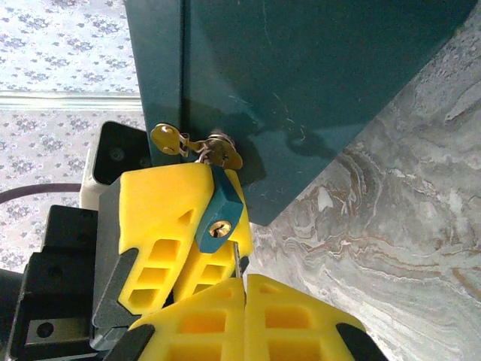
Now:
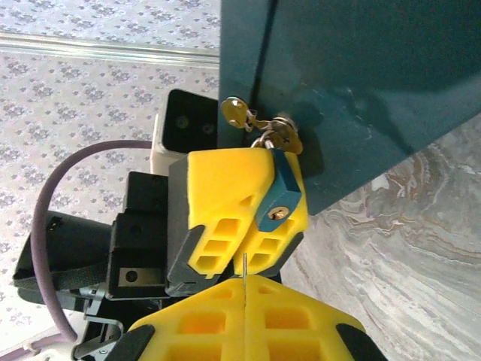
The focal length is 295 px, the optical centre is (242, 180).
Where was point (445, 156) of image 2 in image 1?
[376, 162]
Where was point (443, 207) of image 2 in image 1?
[383, 218]
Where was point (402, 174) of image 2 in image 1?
[342, 189]
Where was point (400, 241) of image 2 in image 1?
[350, 263]
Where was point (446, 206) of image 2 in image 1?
[385, 217]
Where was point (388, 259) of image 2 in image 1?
[342, 285]
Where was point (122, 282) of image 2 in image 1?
moved
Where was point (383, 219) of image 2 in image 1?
[333, 241]
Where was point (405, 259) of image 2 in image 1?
[358, 283]
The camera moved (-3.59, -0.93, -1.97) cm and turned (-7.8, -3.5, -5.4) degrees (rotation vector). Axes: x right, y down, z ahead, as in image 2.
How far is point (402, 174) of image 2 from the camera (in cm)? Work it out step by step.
Match in image 1: (342, 189)
Lens distortion: small
Without the rotation = (342, 189) rotated by (7.8, 3.5, 5.4) degrees = (363, 159)
Parallax in x = 363 - 402 = -39 px
Pixels from centre = 363 - 242 = 121 px
Depth = (focal length * move right - pixels from centre * move ahead) / parallax = (295 * (-3.59) - 121 * (-1.97)) / (-39) = (-1059.05 - (-238.37)) / (-39) = -820.68 / (-39) = 21.0 cm
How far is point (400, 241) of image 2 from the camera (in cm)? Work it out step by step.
Match in image 1: (350, 263)
Lens distortion: small
Without the rotation = (350, 263) rotated by (7.8, 3.5, 5.4) degrees = (361, 233)
Parallax in x = 361 - 400 = -39 px
Pixels from centre = 361 - 242 = 119 px
Depth = (focal length * move right - pixels from centre * move ahead) / parallax = (295 * (-3.59) - 119 * (-1.97)) / (-39) = (-1059.05 - (-234.43)) / (-39) = -824.62 / (-39) = 21.1 cm
